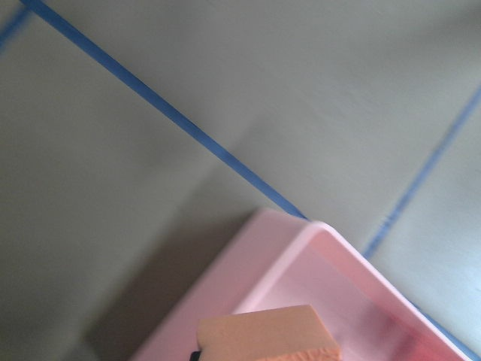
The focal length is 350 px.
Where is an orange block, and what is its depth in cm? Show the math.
Pixel: (270, 339)
Endpoints: (197, 333), (329, 333)
Span in the image = 329 − 197 = 132 px
Actual span ≈ 6.1 cm
Depth = focal length × actual span ÷ span in the image = 350 × 6.1 ÷ 132 = 16.2 cm
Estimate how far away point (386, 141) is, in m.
0.41
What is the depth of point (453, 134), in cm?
44.0
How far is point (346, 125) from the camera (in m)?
0.38
